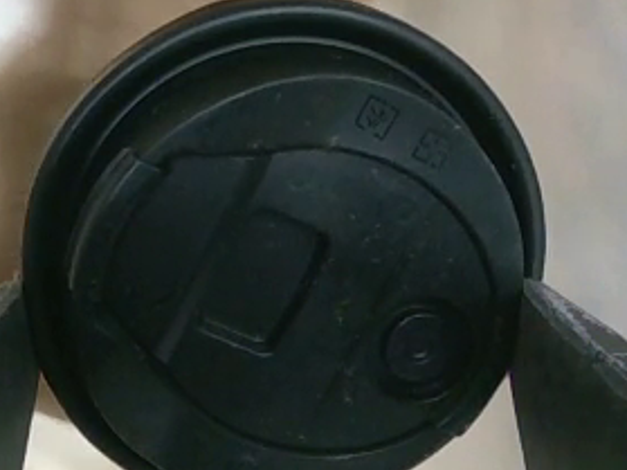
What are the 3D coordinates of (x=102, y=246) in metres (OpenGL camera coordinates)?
(-0.030, -0.001, -0.122)

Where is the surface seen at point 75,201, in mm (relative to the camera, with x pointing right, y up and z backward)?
(-36, 5, -131)

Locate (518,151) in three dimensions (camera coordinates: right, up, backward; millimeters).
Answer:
(32, 13, -139)

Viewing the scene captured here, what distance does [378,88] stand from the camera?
12.2 cm

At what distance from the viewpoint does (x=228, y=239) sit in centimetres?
12.4

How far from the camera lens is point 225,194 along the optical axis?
0.123 metres

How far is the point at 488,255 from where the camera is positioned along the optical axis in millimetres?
132

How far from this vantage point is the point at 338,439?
13.8 centimetres

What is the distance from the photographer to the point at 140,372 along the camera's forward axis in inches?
5.04

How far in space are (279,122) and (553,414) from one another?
2.16 inches

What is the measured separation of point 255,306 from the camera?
12.8 cm

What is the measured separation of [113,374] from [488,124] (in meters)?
0.068

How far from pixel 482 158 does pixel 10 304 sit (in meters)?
0.072

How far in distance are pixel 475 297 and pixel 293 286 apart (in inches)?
1.10

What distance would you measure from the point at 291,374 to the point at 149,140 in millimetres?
41

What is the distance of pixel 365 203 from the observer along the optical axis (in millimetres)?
126

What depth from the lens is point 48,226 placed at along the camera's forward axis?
0.132 m
